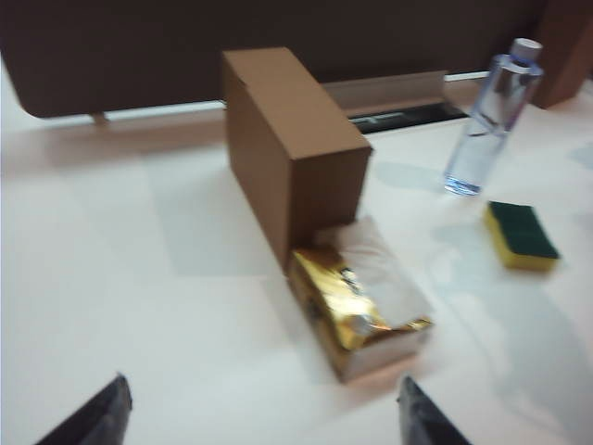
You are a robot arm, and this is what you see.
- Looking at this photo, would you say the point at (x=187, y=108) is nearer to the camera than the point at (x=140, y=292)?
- Nope
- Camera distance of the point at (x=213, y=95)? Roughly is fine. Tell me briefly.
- 721 millimeters, roughly.
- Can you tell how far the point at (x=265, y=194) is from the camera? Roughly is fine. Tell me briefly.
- Depth: 503 millimeters.
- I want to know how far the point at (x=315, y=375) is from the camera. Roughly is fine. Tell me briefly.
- Close to 426 millimeters.
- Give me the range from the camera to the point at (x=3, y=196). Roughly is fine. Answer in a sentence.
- It's roughly 551 millimeters from the lens.
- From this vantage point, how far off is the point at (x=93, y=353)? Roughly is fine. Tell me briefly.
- 416 millimeters, roughly.
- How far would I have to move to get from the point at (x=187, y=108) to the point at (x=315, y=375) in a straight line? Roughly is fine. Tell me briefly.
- Estimated: 540 millimeters.
